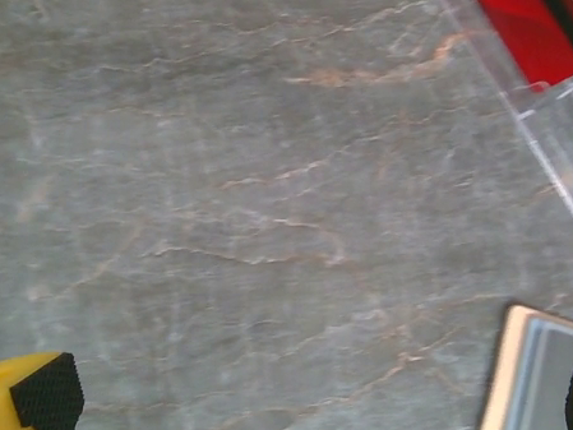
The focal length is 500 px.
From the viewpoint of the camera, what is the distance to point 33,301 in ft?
0.82

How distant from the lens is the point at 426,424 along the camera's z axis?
0.28m

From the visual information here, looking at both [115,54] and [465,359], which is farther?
[465,359]

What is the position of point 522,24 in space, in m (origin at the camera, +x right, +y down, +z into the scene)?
(0.140, -0.112, 0.282)

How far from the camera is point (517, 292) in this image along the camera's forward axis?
292 millimetres

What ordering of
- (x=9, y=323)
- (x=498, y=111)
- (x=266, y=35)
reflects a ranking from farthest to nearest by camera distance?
(x=498, y=111)
(x=266, y=35)
(x=9, y=323)

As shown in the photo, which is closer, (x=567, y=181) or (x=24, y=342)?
(x=24, y=342)

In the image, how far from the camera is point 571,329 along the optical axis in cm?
28.8

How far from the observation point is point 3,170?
252mm

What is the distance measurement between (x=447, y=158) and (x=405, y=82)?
5.2 cm

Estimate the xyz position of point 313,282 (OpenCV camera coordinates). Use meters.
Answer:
(0.015, 0.036, 0.273)

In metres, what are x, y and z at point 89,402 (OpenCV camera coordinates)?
(-0.095, 0.090, 0.252)

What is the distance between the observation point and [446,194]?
0.29 metres

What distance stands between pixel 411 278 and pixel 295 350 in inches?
2.99

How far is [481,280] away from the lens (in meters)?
0.29

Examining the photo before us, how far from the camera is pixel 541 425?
28.0 cm

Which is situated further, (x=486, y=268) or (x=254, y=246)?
(x=486, y=268)

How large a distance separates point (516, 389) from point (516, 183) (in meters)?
0.12

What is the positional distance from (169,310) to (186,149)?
0.273 ft

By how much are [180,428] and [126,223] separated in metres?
0.11

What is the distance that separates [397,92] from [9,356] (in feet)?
0.80

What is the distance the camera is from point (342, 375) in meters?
0.27

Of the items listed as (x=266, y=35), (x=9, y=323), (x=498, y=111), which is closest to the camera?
(x=9, y=323)
